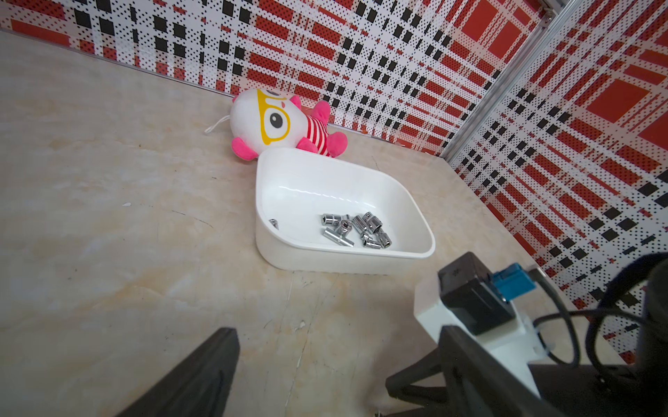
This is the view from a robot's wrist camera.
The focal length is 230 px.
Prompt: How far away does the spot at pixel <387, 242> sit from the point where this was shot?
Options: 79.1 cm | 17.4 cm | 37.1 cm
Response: 37.1 cm

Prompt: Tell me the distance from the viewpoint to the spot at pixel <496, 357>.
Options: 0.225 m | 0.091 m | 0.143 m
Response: 0.143 m

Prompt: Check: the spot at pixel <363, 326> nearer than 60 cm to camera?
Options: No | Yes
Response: Yes

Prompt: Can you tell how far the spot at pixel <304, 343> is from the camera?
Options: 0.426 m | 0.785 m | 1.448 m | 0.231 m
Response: 0.231 m

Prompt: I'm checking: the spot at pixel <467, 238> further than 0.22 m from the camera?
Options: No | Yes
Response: Yes

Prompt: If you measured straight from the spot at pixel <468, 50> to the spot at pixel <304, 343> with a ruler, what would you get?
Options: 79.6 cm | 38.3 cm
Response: 79.6 cm

